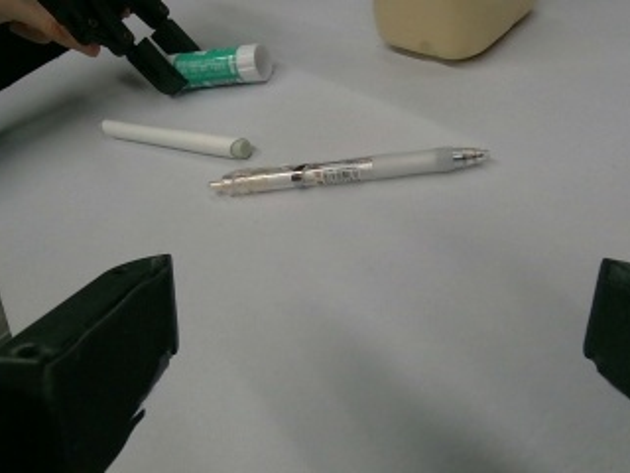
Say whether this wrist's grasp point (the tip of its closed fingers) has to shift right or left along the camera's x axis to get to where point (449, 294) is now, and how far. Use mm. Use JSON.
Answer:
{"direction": "right", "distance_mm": 37}

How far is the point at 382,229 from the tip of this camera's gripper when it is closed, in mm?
82

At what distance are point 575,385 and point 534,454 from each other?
0.083 ft

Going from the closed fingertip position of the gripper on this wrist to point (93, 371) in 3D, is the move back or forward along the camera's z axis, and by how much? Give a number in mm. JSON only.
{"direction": "back", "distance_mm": 48}

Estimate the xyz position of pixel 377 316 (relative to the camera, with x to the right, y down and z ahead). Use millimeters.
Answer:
(25, 31, 167)

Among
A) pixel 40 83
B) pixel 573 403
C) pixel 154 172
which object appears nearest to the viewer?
pixel 573 403

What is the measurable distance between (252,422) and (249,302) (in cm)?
5.2

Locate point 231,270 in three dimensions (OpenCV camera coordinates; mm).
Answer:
(-40, 17, 208)

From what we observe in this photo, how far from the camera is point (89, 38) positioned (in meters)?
0.293

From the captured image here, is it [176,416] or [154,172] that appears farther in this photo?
[154,172]

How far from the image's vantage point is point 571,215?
163 mm

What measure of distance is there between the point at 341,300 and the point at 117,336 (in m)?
0.116

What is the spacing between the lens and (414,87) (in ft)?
0.807

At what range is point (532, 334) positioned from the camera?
14.3 centimetres

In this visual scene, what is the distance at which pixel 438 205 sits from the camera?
18.9 cm

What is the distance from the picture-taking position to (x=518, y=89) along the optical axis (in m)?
0.216

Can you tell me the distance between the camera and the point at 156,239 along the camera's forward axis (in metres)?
0.241

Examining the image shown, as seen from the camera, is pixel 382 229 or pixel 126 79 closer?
pixel 382 229

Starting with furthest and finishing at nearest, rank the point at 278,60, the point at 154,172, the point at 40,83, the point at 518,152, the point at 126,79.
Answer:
the point at 40,83
the point at 126,79
the point at 278,60
the point at 154,172
the point at 518,152

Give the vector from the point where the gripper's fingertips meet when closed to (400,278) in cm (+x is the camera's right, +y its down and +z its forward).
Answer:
(2.1, 1.1, 6.2)

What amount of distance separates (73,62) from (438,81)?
1.367 ft

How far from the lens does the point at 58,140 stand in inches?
14.23

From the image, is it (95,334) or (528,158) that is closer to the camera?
(95,334)

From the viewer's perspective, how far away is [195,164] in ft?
0.896

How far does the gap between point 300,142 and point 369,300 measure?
0.116 metres

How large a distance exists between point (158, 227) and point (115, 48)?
0.481 feet

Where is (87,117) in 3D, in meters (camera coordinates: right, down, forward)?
(-0.192, -0.101, 0.371)
